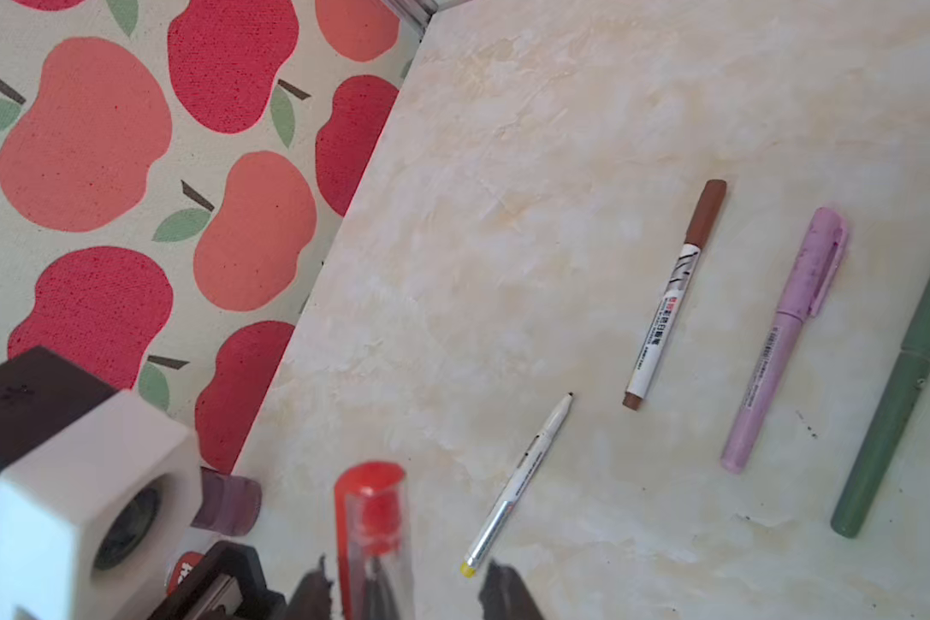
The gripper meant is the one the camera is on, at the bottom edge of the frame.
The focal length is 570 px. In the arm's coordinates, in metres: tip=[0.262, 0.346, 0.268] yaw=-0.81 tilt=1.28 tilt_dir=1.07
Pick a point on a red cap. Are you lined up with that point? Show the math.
Red cap: at (372, 501)
Spot straight below the gripper: (399, 598)
Gap right in the image ≈ 0.012 m (measured parallel to the ground, though from here the point appears left of the landing spot)
Gap up in the image ≈ 0.008 m
Image right, in the arm's axes = (cos(yaw), sin(yaw)) = (cos(-0.81), sin(-0.81)) = (0.689, -0.724)
Image up, in the arm's axes = (-sin(yaw), cos(yaw)) = (0.724, 0.689)
Move = gap right × image right + gap up × image up = 0.012 × (0.689, -0.724) + 0.008 × (0.724, 0.689) = (0.014, -0.003) m
Goal = tip + move = (0.262, 0.346) + (0.014, -0.003) = (0.276, 0.343) m
Length of the move = √(0.014² + (-0.003)²) = 0.014 m
Lined up (within 0.02 m)? 0.014 < 0.02, so yes
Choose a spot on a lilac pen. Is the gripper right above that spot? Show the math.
Lilac pen: at (780, 343)
Spot straight below the gripper: (399, 598)
Gap right in the image ≈ 0.037 m
Gap up in the image ≈ 0.136 m
Image right, in the arm's axes = (cos(yaw), sin(yaw)) = (cos(-0.81), sin(-0.81)) = (0.689, -0.724)
Image up, in the arm's axes = (-sin(yaw), cos(yaw)) = (0.724, 0.689)
Move = gap right × image right + gap up × image up = 0.037 × (0.689, -0.724) + 0.136 × (0.724, 0.689) = (0.124, 0.067) m
Goal = tip + move = (0.262, 0.346) + (0.124, 0.067) = (0.386, 0.413) m
Length of the move = √(0.124² + 0.067²) = 0.141 m
Lined up (within 0.02 m)? 0.141 ≥ 0.02, so no
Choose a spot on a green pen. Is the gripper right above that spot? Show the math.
Green pen: at (909, 386)
Spot straight below the gripper: (399, 598)
Gap right in the image ≈ 0.075 m
Gap up in the image ≈ 0.099 m
Image right, in the arm's axes = (cos(yaw), sin(yaw)) = (cos(-0.81), sin(-0.81)) = (0.689, -0.724)
Image up, in the arm's axes = (-sin(yaw), cos(yaw)) = (0.724, 0.689)
Move = gap right × image right + gap up × image up = 0.075 × (0.689, -0.724) + 0.099 × (0.724, 0.689) = (0.123, 0.014) m
Goal = tip + move = (0.262, 0.346) + (0.123, 0.014) = (0.385, 0.360) m
Length of the move = √(0.123² + 0.014²) = 0.124 m
Lined up (within 0.02 m)? 0.124 ≥ 0.02, so no
